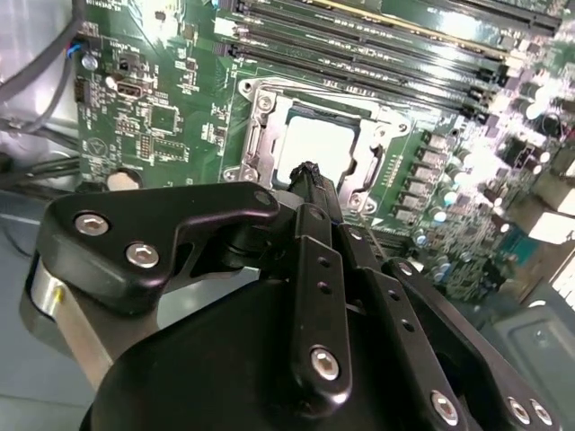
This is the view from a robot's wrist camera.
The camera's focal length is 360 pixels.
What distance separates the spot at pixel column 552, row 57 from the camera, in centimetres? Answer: 19.2 centimetres
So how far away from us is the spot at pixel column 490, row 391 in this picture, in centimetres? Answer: 8.3 centimetres
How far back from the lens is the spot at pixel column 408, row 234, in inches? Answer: 9.9 inches
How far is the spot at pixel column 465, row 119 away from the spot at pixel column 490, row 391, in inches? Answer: 6.7 inches
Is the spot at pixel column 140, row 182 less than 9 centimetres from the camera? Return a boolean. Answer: False
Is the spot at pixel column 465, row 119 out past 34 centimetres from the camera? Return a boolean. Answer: False
